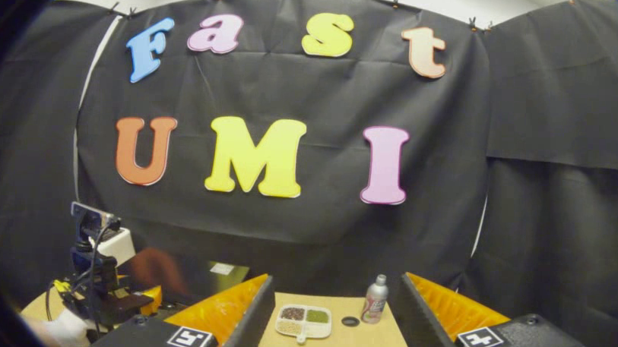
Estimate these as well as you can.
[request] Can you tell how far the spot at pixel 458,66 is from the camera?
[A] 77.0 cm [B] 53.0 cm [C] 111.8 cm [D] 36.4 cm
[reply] A
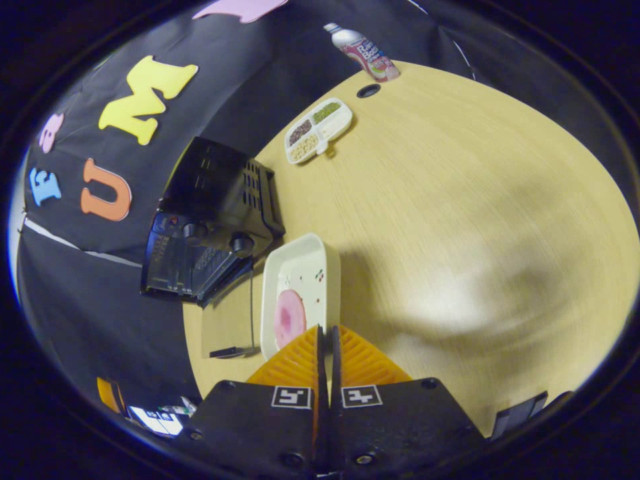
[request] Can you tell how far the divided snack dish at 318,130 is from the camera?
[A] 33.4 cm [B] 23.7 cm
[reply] A
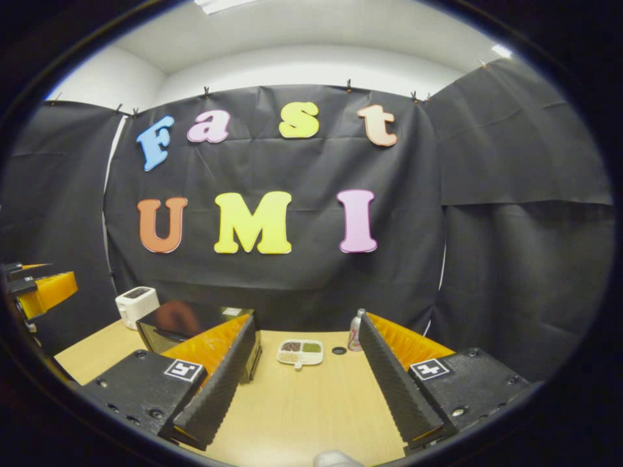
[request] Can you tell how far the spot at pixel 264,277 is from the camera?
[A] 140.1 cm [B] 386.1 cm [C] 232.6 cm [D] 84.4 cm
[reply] D
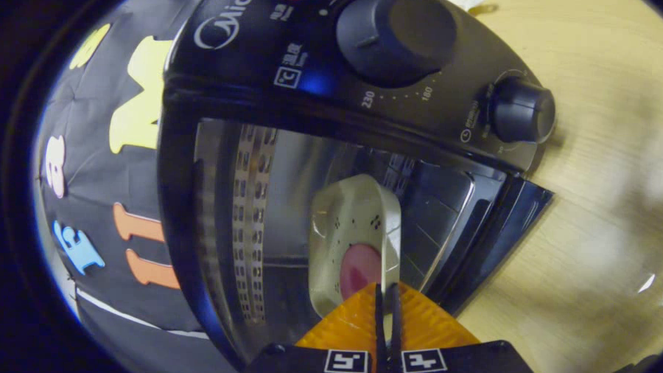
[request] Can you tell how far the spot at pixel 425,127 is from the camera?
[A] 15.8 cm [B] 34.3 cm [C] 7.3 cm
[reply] C
